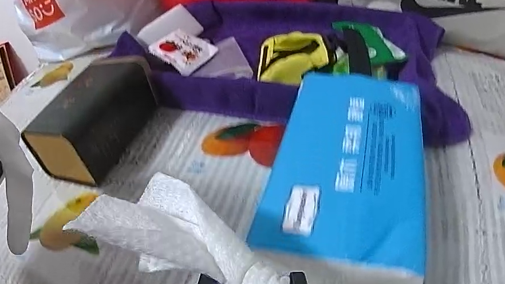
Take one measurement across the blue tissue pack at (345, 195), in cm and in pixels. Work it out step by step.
True span ≈ 8.6 cm
Edge pixels: (259, 194), (425, 197)
Span in pixels = √((425 − 259)² + (197 − 194)²) = 166 px
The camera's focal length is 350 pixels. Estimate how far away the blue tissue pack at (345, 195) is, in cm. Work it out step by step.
Depth = focal length × true span / span in pixels = 350 × 8.6 / 166 = 18.1 cm
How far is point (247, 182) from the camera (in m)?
0.269
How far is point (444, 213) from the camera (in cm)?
21.9
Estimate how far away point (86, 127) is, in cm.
26.2
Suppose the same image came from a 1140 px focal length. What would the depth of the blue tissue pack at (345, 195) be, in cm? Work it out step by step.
Depth = focal length × true span / span in pixels = 1140 × 8.6 / 166 = 59.1 cm
